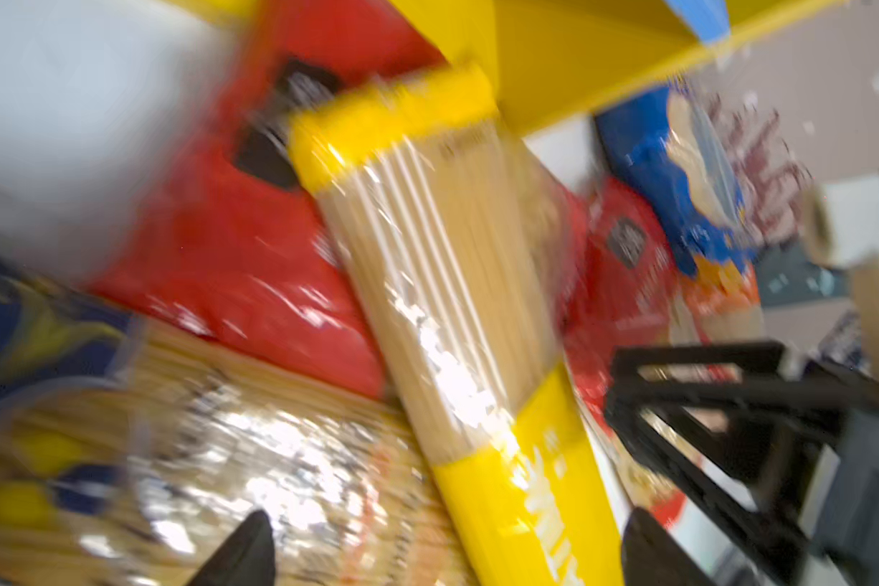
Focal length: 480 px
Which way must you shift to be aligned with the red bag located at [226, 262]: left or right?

left

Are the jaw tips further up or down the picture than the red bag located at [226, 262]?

down

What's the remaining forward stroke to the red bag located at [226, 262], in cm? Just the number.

7.2

